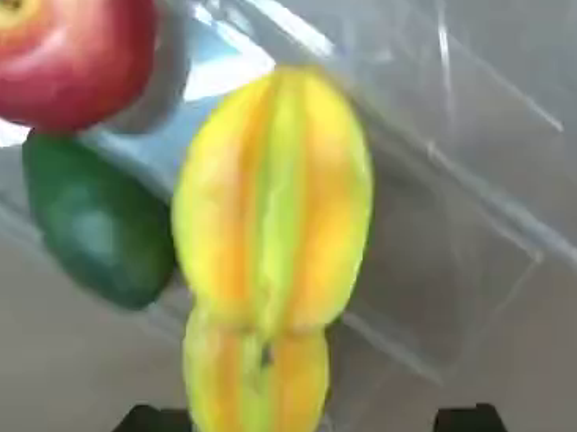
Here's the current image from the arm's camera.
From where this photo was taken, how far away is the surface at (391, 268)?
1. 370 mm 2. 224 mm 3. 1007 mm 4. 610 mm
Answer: 1. 370 mm
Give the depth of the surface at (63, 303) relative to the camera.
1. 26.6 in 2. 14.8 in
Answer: 2. 14.8 in
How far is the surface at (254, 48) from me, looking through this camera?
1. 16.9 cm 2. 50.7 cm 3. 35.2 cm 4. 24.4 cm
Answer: 3. 35.2 cm
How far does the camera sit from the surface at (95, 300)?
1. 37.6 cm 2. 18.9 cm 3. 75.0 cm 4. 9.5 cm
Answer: 1. 37.6 cm
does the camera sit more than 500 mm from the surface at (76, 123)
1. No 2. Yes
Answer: 1. No
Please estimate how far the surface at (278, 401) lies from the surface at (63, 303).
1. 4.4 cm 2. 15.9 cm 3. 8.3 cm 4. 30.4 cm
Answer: 2. 15.9 cm
